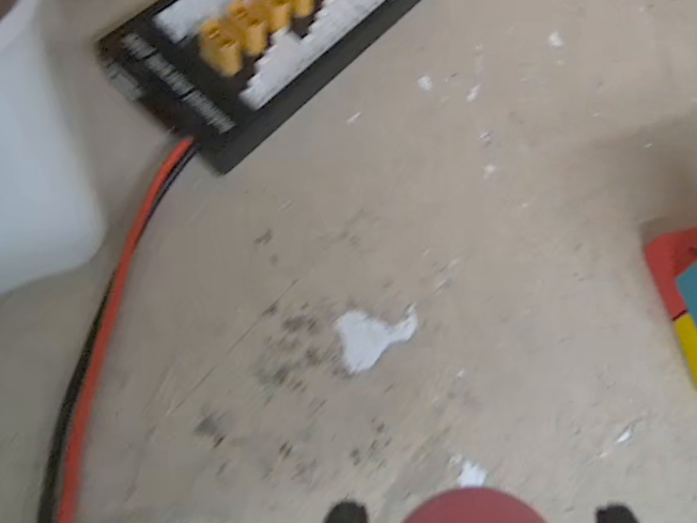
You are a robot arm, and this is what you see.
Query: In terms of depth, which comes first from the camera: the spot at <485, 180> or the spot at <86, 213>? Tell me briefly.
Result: Closer: the spot at <86, 213>
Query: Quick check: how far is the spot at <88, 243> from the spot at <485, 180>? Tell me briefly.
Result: Best guess: 15.0 centimetres.
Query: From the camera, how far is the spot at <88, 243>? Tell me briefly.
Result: That's 26.0 centimetres.
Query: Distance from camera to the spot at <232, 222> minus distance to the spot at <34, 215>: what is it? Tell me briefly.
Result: About 6.1 centimetres further away.
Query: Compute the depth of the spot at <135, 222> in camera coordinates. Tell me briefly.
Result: It's 27.6 centimetres away.
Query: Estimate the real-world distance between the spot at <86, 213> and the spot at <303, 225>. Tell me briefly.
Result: About 7.8 centimetres.
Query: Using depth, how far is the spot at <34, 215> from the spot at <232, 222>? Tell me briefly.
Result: 7.6 centimetres
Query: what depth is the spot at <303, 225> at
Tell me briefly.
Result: Close to 28.8 centimetres.
